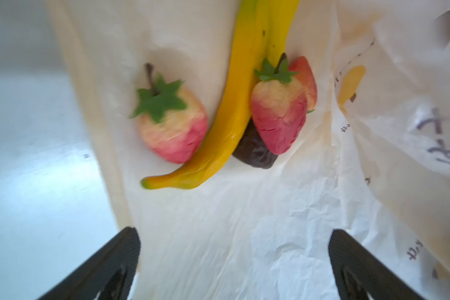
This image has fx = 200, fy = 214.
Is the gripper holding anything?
No, the gripper's fingers are open with nothing between them.

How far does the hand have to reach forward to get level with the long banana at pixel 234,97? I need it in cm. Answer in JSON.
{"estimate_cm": 12.3}

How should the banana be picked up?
Grip gently across its middle.

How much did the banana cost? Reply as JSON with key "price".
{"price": "can't tell from the photo"}

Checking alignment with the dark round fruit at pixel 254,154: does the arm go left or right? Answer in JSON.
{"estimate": "right"}

